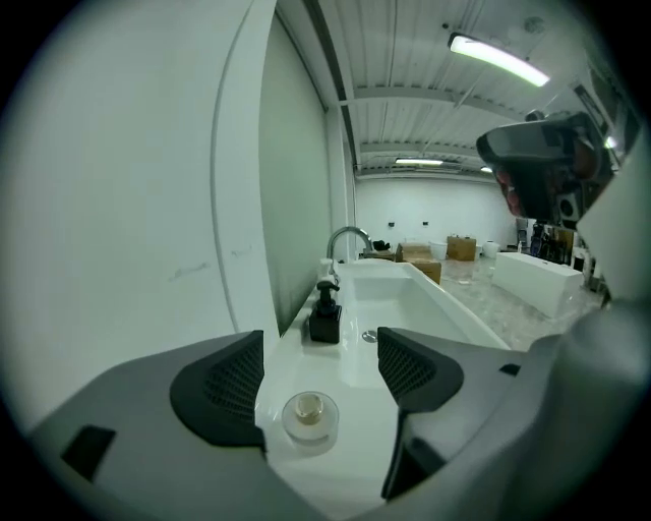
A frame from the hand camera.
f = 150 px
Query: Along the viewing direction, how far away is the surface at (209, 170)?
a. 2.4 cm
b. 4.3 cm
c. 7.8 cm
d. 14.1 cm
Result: d
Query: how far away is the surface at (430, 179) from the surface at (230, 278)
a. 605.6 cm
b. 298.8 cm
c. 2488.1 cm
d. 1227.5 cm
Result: a
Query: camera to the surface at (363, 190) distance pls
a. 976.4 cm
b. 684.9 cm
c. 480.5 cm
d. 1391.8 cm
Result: c
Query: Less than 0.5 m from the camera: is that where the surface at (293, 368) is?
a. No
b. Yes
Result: b
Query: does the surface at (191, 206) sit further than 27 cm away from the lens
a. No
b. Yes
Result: a
